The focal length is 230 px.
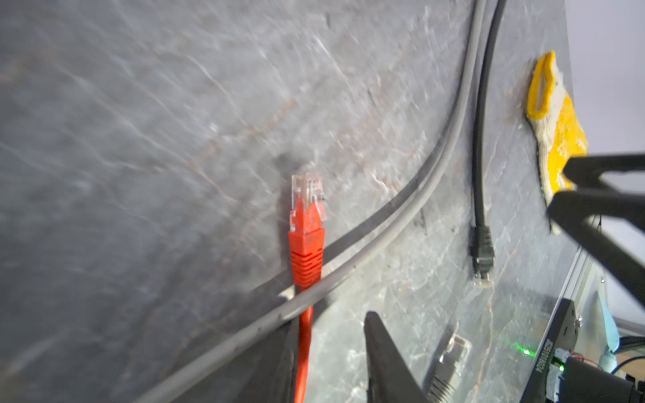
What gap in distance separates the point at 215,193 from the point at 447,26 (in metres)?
0.18

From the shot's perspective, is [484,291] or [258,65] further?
[484,291]

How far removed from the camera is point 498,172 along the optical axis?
0.645 ft

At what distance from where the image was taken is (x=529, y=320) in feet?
0.81

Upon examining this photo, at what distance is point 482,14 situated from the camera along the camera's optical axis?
0.17 m

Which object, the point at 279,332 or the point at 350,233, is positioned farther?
the point at 350,233

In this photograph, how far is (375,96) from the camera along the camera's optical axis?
0.394ft

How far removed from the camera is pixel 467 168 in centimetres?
17.0

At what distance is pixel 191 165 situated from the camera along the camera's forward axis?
0.255 ft

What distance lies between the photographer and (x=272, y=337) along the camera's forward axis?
0.305ft

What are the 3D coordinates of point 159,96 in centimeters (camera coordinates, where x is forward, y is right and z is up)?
(7.3, -5.4, 3.0)

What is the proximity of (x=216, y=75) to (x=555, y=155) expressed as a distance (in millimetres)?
339

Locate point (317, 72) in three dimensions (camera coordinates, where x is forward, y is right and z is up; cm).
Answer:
(10.2, -0.4, 5.3)

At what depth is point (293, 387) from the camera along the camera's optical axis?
0.06m

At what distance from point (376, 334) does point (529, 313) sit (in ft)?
0.88

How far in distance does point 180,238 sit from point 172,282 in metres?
0.01

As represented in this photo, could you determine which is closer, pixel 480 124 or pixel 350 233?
pixel 350 233
